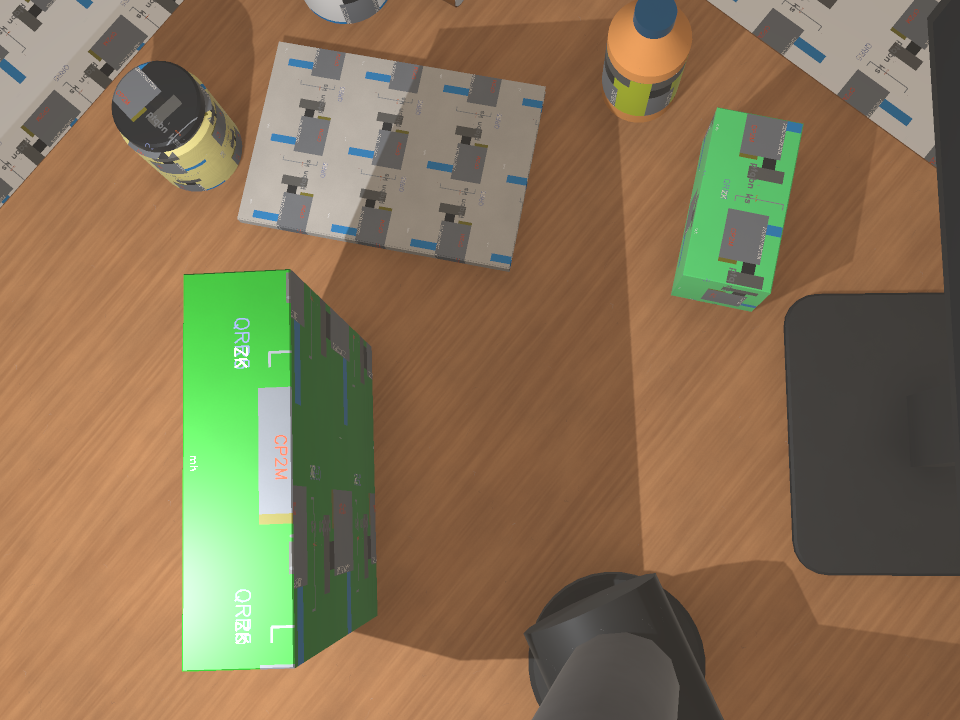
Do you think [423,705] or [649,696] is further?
[423,705]

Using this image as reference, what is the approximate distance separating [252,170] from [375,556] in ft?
1.093

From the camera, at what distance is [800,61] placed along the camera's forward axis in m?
1.708

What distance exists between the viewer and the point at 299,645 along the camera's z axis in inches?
22.46

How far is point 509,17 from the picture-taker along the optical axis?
90.3 centimetres

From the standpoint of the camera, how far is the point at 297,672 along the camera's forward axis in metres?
0.837

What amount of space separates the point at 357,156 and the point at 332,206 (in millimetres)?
47

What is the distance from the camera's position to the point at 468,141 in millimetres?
877

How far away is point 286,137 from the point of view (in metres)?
0.887

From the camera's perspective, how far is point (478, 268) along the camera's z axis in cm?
87.4

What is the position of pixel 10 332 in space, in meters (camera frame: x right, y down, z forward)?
(-0.392, -0.023, 0.889)

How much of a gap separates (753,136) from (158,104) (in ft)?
1.461

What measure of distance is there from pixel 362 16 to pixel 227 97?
0.439 feet

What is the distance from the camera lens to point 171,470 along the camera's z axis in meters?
0.865

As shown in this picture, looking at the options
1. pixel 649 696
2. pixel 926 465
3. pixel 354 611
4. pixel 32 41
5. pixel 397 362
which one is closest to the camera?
pixel 649 696

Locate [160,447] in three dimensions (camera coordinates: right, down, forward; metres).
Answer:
(-0.261, 0.071, 0.868)

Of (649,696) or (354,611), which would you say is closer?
(649,696)
